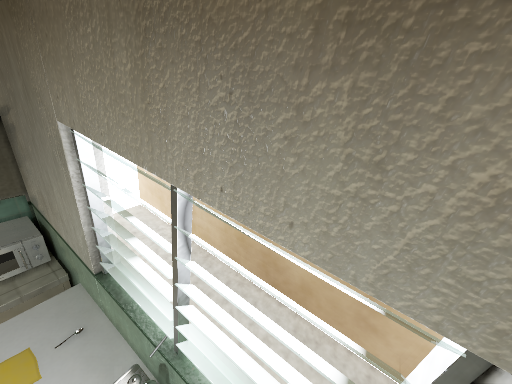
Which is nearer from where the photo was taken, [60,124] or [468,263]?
[468,263]

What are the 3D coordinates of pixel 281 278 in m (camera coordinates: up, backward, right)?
(-1.059, -2.629, 0.312)

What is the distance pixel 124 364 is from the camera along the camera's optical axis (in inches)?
47.39

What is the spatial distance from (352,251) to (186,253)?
597 mm

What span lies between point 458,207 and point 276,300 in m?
2.876

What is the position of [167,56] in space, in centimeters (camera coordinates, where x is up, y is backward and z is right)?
(26.9, -42.6, -17.6)

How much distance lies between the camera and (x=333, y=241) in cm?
33.9

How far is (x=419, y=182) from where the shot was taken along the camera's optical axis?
25.4 cm

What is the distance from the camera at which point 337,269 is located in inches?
13.76

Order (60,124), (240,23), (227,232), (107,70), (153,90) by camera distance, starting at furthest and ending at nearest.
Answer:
(227,232) > (60,124) > (107,70) > (153,90) > (240,23)

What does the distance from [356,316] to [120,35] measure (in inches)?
106.54

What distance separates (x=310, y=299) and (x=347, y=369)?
2.316 feet

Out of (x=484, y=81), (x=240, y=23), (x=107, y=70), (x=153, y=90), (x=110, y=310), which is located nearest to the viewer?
(x=484, y=81)

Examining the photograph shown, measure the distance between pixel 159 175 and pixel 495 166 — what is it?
1.994ft

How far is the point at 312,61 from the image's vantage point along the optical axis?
282mm

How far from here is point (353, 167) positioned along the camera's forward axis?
291 mm

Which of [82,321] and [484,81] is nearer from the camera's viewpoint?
[484,81]

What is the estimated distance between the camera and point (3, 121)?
4.849 feet

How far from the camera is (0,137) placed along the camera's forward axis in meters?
1.522

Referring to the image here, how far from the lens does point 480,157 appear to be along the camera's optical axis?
0.219 m

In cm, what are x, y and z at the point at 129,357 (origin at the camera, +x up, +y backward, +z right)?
(-95.3, -123.6, -72.8)

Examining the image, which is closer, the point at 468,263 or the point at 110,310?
the point at 468,263

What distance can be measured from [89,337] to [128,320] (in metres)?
0.399
